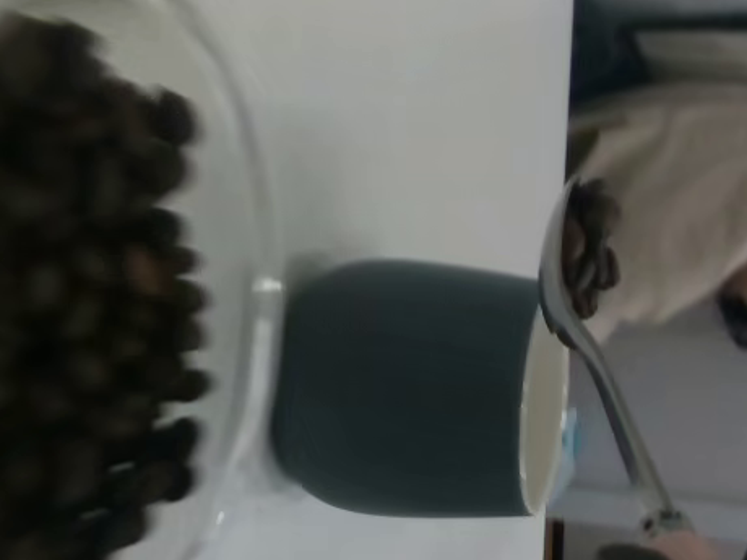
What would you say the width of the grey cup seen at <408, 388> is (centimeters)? 8.5 cm.
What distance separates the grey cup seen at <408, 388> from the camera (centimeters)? 32.1 cm.
